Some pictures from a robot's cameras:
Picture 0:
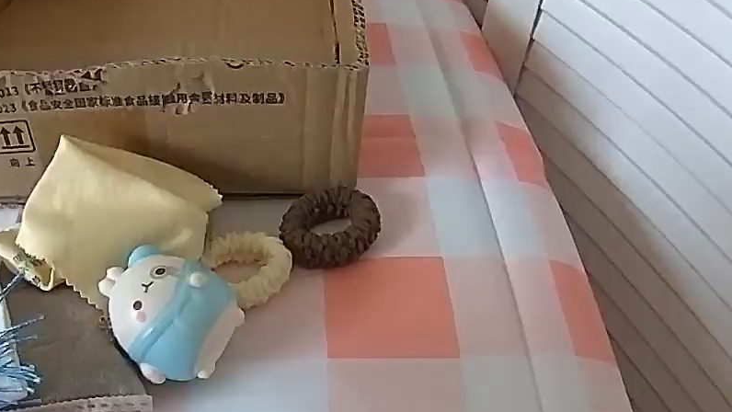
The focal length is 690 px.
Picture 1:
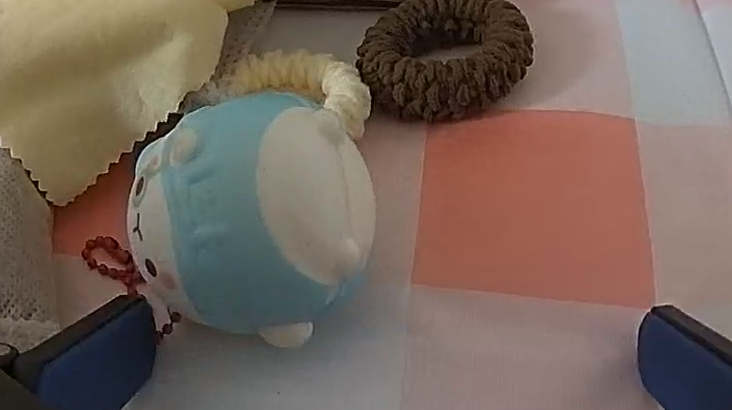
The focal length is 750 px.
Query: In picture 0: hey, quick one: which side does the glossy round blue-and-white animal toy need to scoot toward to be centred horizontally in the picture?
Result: Right
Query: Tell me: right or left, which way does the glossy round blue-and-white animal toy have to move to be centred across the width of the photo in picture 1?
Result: Right
